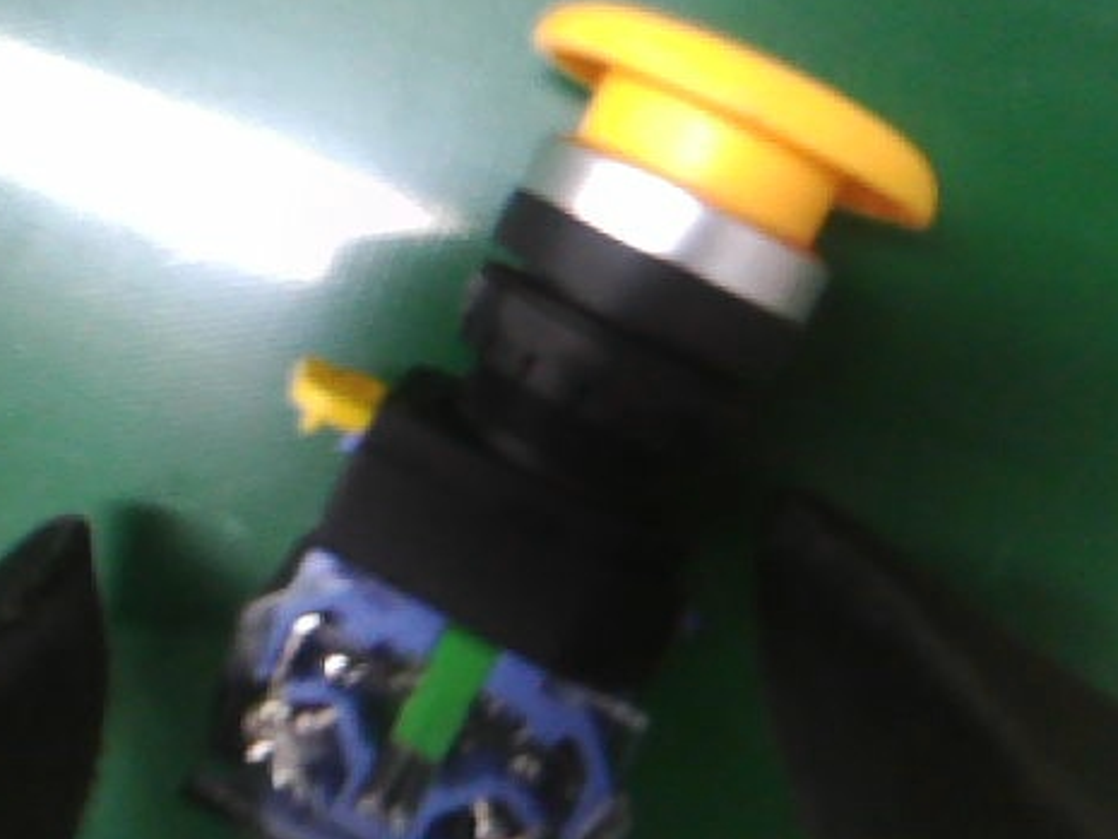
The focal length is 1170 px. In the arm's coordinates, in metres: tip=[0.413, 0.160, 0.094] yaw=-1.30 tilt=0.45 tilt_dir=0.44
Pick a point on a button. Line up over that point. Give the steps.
Button: pixel (626, 421)
Where the gripper would land: (446, 597)
Error right in the picture: about 0.017 m
Error up in the picture: about 0.018 m
Picture right, in the arm's axes = (cos(yaw), sin(yaw)) = (cos(-1.30), sin(-1.30)) = (0.267, -0.964)
Picture up, in the arm's axes = (-sin(yaw), cos(yaw)) = (0.964, 0.267)
Move = error right * picture right + error up * picture up = 0.017 * (0.267, -0.964) + 0.018 * (0.964, 0.267) = (0.022, -0.012) m
Target = tip + move = (0.413, 0.160) + (0.022, -0.012) = (0.435, 0.148) m
Distance to move = sqrt(0.022^2 + (-0.012)^2) = 0.025 m
Already lined up (within 0.02 m)? 0.025 >= 0.02, so no
